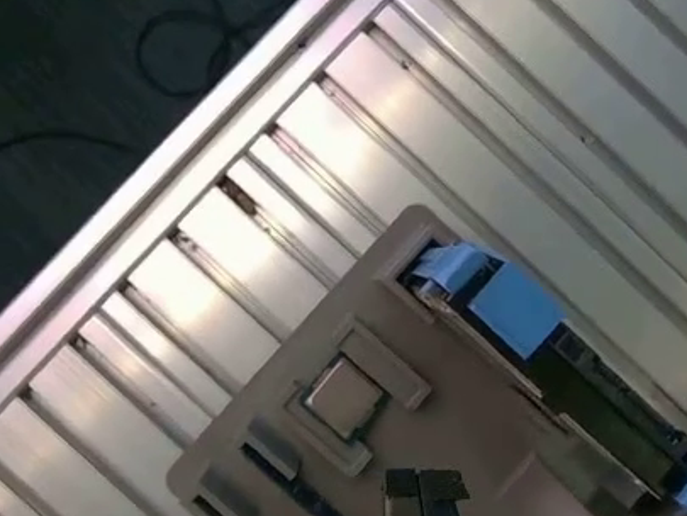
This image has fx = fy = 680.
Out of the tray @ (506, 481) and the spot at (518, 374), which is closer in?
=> the spot at (518, 374)
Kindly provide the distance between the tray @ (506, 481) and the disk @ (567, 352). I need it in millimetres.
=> 174 millimetres
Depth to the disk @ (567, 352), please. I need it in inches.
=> 8.7 inches
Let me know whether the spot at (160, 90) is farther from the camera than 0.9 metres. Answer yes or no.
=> yes
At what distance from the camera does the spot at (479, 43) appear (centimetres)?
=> 37.9 centimetres
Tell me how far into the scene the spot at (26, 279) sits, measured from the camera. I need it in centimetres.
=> 121.6 centimetres
